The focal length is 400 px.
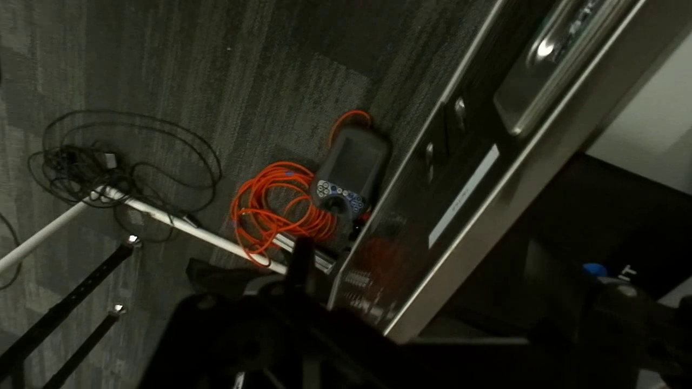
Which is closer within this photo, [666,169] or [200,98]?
[666,169]

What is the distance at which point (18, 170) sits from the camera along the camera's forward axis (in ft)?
4.731

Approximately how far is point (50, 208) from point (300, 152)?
1.075m

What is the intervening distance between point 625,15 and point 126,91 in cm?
129.9

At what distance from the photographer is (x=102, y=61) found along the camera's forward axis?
1141 millimetres

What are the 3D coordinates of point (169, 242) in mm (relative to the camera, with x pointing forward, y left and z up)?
(1516, 680, -176)

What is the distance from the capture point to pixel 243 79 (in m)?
1.087

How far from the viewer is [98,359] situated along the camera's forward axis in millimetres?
2097

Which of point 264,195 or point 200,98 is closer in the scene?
point 200,98

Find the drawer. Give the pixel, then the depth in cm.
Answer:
(481,237), 22.6 cm

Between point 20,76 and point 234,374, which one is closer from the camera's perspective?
point 234,374

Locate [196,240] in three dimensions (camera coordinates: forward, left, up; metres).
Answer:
(1.474, 0.562, -0.161)

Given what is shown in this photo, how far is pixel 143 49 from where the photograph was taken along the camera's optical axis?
1094mm

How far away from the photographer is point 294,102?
1100 millimetres

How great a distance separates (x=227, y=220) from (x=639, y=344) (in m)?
1.389

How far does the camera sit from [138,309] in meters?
1.793

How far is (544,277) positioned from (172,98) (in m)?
1.214

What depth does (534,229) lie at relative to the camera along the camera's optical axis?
0.729ft
